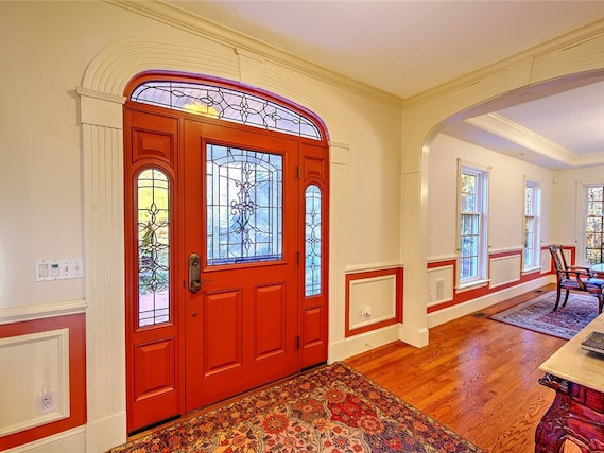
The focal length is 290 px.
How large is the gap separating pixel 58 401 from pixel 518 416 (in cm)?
307

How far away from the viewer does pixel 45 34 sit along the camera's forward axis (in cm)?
163

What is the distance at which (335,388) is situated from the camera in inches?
94.8

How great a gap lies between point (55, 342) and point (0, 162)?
103 cm

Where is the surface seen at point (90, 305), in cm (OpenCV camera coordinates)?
(-127, 47, 175)

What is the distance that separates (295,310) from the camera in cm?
263

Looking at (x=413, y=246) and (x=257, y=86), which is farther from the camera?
(x=413, y=246)

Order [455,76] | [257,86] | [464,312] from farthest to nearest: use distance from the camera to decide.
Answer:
1. [464,312]
2. [455,76]
3. [257,86]

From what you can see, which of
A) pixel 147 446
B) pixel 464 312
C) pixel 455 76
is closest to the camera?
pixel 147 446

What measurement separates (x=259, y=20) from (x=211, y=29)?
0.36 metres

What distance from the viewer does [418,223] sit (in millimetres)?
3196

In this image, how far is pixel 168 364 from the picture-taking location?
6.70 ft

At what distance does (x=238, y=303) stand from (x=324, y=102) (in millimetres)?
1986

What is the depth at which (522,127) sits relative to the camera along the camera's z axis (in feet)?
13.8

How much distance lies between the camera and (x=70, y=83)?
5.57 ft

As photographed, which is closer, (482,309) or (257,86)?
(257,86)

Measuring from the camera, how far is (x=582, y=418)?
1.11 meters

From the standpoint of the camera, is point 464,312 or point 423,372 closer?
point 423,372

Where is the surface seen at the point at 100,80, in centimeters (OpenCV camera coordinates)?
(-121, -88, 174)

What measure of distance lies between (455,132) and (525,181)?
304cm

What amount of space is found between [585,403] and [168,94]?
9.19 feet

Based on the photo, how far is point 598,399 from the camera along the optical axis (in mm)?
1060

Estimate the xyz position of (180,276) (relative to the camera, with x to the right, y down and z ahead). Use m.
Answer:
(-0.87, 0.36, 2.07)
